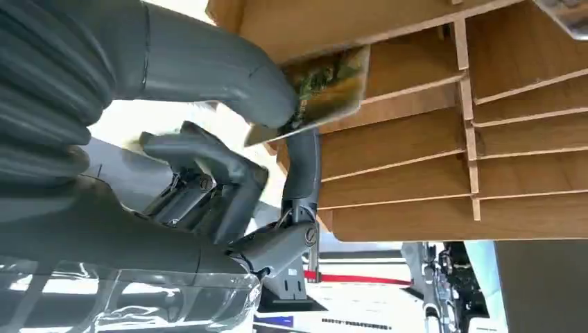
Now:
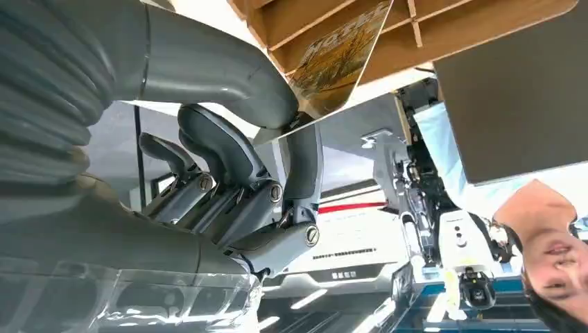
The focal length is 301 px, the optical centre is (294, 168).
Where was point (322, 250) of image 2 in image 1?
[333, 314]
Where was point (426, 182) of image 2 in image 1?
[459, 276]
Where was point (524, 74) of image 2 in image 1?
out of view
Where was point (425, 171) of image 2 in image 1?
[459, 264]
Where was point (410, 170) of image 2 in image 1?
[442, 258]
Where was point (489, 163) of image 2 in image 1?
out of view
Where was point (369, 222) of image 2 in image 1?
[390, 298]
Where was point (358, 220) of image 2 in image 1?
[377, 292]
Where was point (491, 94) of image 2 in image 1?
[564, 274]
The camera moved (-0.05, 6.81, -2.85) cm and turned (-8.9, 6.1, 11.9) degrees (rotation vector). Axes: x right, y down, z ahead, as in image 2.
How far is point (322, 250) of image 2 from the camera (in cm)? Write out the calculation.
Same point in image 1: (333, 314)
Lens distortion: small
With the camera's turn undone = (333, 314) rotated by (8.9, -6.1, -11.9) degrees = (322, 252)
Shift in y = 252 - 250 = 2 px, too small to triangulate
Depth by eye: about 834.6 cm
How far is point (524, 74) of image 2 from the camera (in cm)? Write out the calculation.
Same point in image 1: out of view, so can't triangulate
Depth by eye: about 25.7 cm
